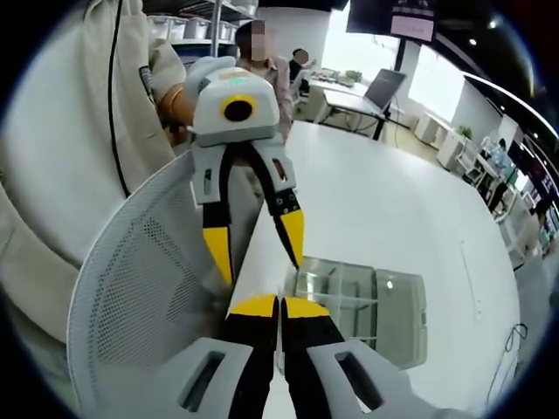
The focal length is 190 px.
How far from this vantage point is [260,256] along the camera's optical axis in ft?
0.95

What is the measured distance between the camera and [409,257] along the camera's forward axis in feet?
1.00

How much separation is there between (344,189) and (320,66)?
14.662ft

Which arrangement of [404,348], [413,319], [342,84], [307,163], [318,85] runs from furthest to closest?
[342,84] → [318,85] → [307,163] → [413,319] → [404,348]

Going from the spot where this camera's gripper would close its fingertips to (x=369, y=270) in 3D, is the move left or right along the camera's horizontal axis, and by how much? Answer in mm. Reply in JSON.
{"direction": "right", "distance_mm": 127}

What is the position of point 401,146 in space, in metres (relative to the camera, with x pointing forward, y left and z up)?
(2.604, -2.143, 1.194)

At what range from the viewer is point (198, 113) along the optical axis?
0.12 metres

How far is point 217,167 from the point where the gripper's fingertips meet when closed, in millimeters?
123

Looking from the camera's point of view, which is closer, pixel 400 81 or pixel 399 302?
pixel 399 302

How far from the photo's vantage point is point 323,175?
1.472 feet

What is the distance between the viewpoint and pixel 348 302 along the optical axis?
0.702 feet

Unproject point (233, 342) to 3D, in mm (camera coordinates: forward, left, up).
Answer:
(57, 18, -50)

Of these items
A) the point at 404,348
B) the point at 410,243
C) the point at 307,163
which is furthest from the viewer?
the point at 307,163

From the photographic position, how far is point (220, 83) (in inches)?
4.15

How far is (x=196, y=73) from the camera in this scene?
113 mm

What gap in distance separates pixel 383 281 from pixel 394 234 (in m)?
0.15

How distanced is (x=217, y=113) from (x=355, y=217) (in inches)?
12.96

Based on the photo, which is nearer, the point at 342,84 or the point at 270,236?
the point at 270,236

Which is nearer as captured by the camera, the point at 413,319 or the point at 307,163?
the point at 413,319

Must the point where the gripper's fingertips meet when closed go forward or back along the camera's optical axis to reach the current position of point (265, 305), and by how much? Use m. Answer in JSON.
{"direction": "back", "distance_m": 0.036}

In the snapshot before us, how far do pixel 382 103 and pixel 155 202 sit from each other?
88.9cm

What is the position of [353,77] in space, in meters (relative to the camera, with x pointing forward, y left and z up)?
(2.273, -1.213, 2.265)

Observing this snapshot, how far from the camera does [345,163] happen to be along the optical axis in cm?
50.4

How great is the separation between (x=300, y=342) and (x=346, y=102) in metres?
0.89

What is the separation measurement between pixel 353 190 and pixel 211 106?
384 mm

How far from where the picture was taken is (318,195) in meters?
0.40

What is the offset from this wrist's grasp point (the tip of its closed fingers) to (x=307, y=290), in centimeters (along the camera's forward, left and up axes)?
(13.1, -3.6, -5.2)
